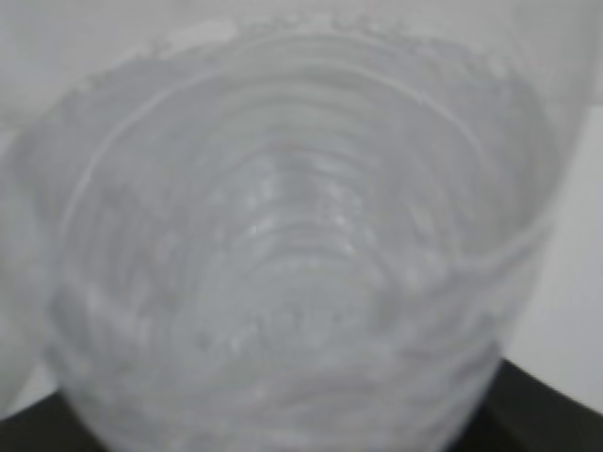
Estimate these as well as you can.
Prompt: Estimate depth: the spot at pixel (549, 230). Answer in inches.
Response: 11.3

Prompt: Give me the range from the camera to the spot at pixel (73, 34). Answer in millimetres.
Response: 398

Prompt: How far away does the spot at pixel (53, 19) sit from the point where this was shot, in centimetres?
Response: 39.0

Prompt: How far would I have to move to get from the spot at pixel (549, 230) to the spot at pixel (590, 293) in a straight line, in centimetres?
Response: 5.1

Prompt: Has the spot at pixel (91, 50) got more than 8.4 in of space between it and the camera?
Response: Yes.

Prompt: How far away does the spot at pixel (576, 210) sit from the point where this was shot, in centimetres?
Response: 29.7

